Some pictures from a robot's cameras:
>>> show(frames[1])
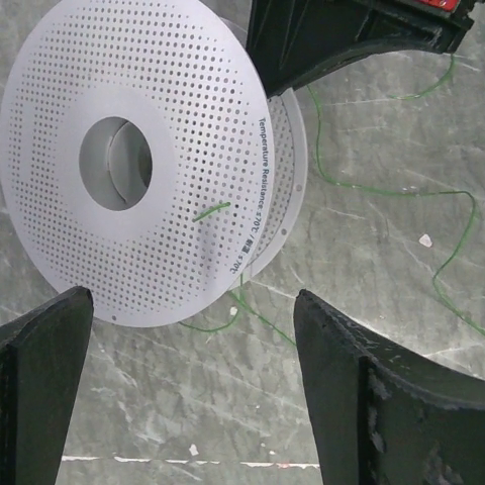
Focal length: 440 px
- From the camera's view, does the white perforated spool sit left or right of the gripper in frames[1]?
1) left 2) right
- 1
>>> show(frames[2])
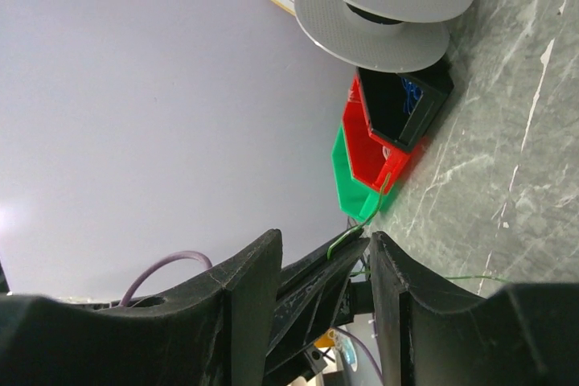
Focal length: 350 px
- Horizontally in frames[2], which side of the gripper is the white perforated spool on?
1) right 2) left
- 1
